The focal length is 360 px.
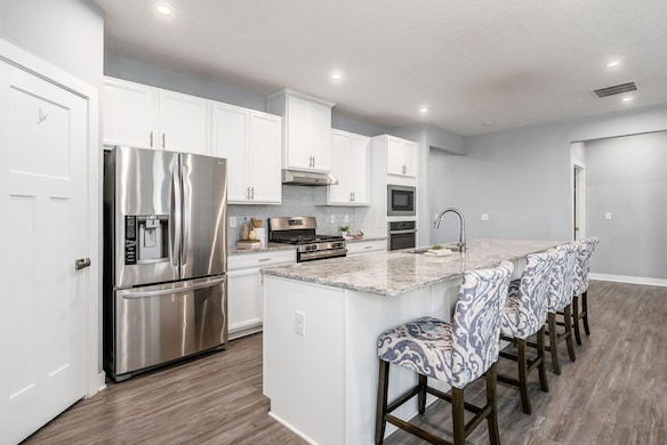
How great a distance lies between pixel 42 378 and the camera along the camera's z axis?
2054 mm

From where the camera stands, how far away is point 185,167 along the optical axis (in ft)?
9.64

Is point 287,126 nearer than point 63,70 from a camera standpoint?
No

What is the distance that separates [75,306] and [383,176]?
3.88m

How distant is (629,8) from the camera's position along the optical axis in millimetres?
2429

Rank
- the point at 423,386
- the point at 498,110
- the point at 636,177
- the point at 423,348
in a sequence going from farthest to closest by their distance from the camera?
the point at 636,177 → the point at 498,110 → the point at 423,386 → the point at 423,348

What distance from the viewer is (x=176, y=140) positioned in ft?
10.8

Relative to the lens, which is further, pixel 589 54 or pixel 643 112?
pixel 643 112

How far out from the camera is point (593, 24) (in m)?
2.63

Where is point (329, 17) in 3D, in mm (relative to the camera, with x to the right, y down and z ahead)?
(-28, -1493, 2585)

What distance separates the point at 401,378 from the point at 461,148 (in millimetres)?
5499

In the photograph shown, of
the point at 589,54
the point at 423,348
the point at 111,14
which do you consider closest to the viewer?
the point at 423,348

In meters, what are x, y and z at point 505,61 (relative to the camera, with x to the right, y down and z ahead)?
(1.61, -1.52, 3.32)

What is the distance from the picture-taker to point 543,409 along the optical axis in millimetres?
2221

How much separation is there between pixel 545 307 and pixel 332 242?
7.82ft

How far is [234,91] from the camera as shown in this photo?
4072mm

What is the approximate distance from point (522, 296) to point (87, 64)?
127 inches

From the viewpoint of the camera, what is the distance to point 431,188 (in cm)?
715

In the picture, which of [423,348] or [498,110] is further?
[498,110]

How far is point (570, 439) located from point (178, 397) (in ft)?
7.70

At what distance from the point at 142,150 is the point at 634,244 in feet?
24.1

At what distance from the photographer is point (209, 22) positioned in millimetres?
2660

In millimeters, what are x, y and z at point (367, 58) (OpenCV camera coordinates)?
(311, -1509, 3269)
